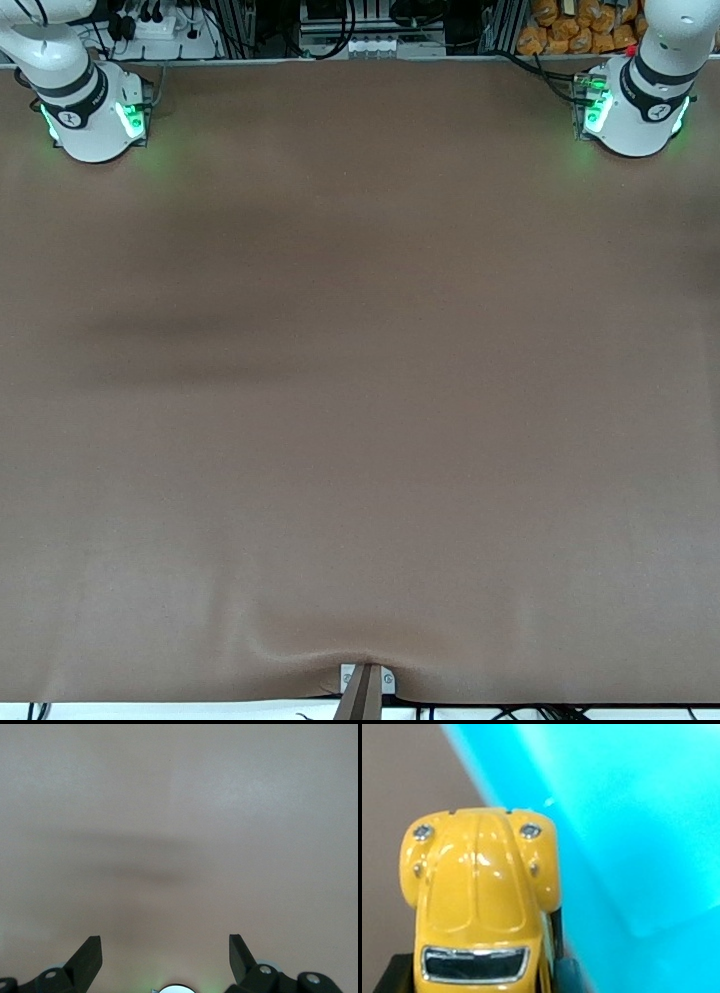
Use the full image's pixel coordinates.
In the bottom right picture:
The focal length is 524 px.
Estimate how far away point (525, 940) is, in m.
0.139
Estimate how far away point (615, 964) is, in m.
0.308
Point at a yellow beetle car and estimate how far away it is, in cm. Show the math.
Position in the image: (477, 970)
Endpoints: (414, 969), (553, 960)
Size in pixels = sqrt((553 - 414)^2 + (969 - 960)^2) = 139 px
Real size: about 3.8 cm
Depth = focal length * real size / size in pixels = 524 * 3.8 / 139 = 14.3 cm
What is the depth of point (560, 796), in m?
0.364
